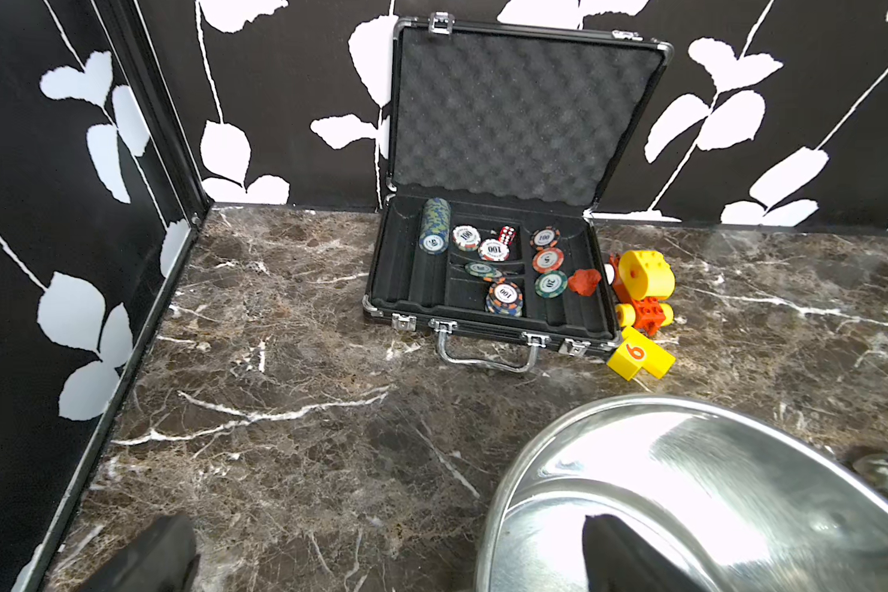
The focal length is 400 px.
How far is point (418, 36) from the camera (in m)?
0.453
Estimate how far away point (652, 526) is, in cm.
35.0
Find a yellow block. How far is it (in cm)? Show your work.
Location: (645, 272)
Opposite edges: (646, 250), (647, 297)
Apparent span = sqrt((647 - 646)^2 + (297 - 250)^2) = 47 px
Physical span ≈ 5.3 cm
Depth = focal length * physical span / apparent span = 400 * 5.3 / 47 = 45.1 cm
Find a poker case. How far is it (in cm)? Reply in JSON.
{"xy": [517, 105], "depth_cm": 49.3}
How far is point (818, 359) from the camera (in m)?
0.483
